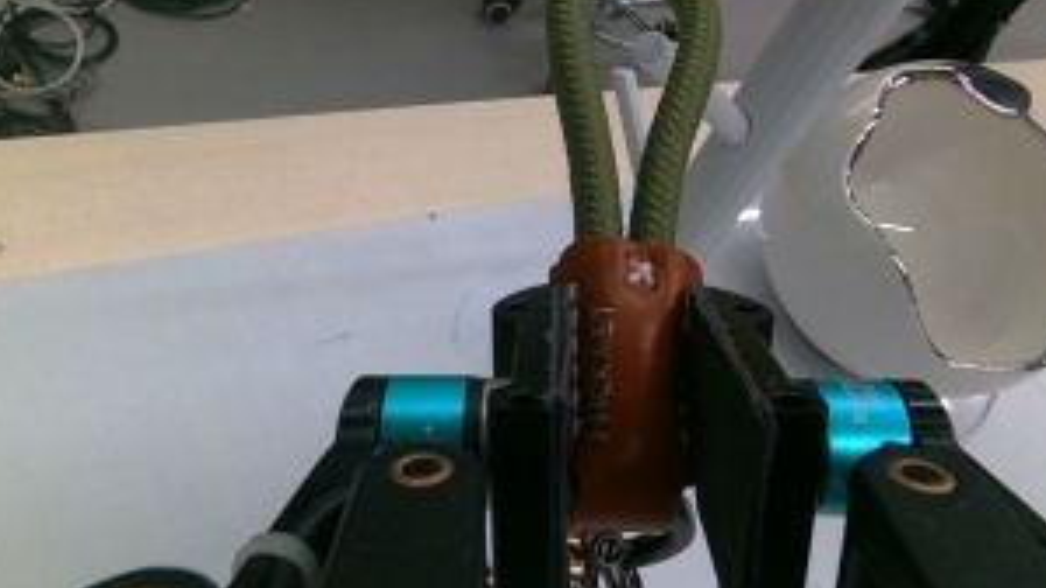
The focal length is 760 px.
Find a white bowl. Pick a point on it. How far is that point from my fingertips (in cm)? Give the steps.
Where the fingertips would meet: pixel (617, 365), depth ≈ 11.4 cm
White bowl: pixel (935, 260), depth ≈ 34.4 cm
Ahead = object depth − fingertip depth = 34.4 − 11.4 = 23.0 cm
Right of the fingertips ≈ 16.4 cm
Down from the fingertips ≈ -3.2 cm
Distance = √(ahead² + right² + down²) = √(23.0² + 16.4² + (-3.2)²) = 28.4 cm
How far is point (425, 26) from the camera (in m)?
1.372
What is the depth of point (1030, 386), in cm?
38.2
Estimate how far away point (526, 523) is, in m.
0.075
